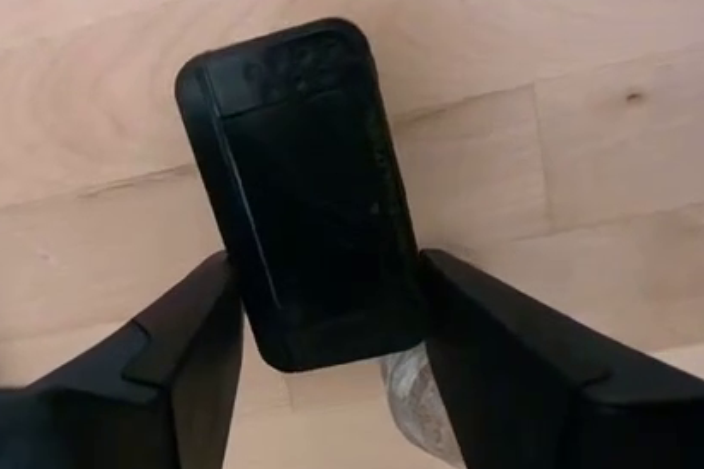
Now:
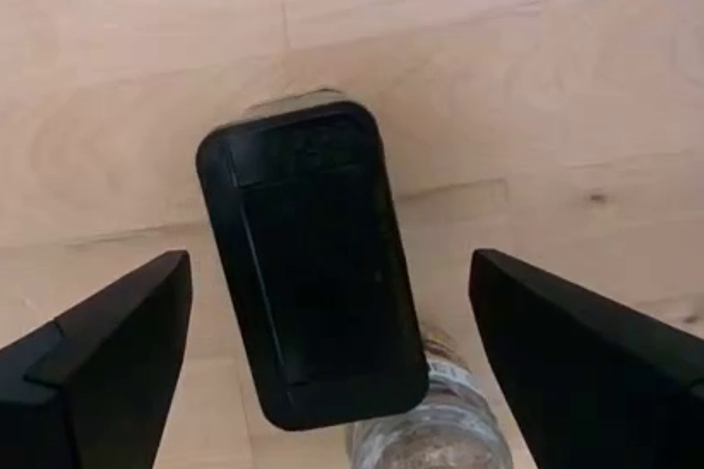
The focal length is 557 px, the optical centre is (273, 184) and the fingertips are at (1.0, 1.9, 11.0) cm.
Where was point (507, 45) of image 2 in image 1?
out of view
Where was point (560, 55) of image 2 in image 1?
out of view
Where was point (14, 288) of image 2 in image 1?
[34, 244]
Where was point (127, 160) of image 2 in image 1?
[130, 101]
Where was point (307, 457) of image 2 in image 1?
[343, 391]
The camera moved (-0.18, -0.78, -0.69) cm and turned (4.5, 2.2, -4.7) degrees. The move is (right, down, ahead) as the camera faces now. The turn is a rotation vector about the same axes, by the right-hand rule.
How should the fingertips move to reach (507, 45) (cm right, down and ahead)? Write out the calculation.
In image 1: out of view, so can't triangulate
Depth ≈ 15.8 cm
Right of the camera = (x − centre x) × depth / focal length = (507 − 273) × 15.8 / 557 = 6.6 cm
Down from the camera = (y − centre y) × depth / focal length = (45 − 184) × 15.8 / 557 = -3.9 cm
Offset = (right, down, depth) − fingertips = (6.6, -3.9, 15.8) − (1.0, 1.9, 11.0) = (5.6, -5.8, 4.8) cm
Between the fingers? no
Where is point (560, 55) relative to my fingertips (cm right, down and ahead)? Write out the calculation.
In image 1: out of view, so can't triangulate
Depth ≈ 15.8 cm
Right of the camera = (x − centre x) × depth / focal length = (560 − 273) × 15.8 / 557 = 8.1 cm
Down from the camera = (y − centre y) × depth / focal length = (55 − 184) × 15.8 / 557 = -3.7 cm
Offset = (right, down, depth) − fingertips = (8.1, -3.7, 15.8) − (1.0, 1.9, 11.0) = (7.1, -5.6, 4.8) cm
Between the fingers? no
